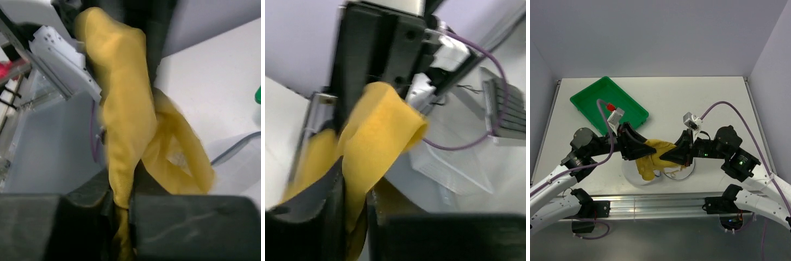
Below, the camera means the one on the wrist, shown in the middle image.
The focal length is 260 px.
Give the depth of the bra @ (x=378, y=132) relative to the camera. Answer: The bra @ (x=378, y=132) sits about 115 millimetres away.
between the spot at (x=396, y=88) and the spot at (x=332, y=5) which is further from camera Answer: It's the spot at (x=332, y=5).
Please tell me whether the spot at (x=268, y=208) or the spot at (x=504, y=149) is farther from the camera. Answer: Probably the spot at (x=504, y=149).
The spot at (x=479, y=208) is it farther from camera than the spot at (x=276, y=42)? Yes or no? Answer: yes
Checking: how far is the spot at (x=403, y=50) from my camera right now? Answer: The camera is 188 millimetres from the spot at (x=403, y=50).
